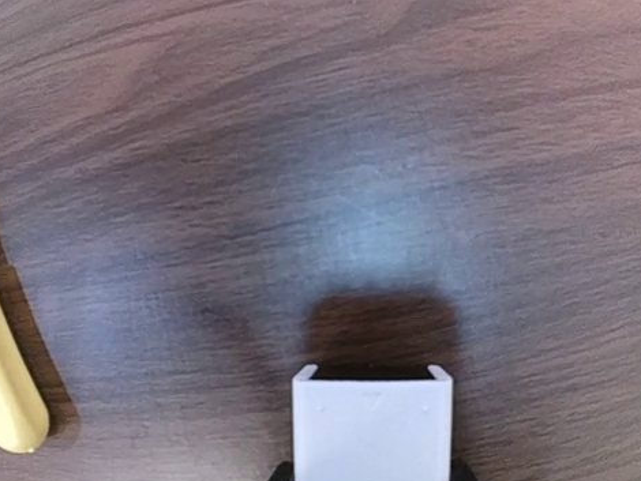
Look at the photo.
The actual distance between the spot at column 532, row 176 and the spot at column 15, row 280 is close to 5.8 inches.
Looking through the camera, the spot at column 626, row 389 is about 3.7 inches away.
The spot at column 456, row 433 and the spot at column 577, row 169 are 2.8 inches apart.
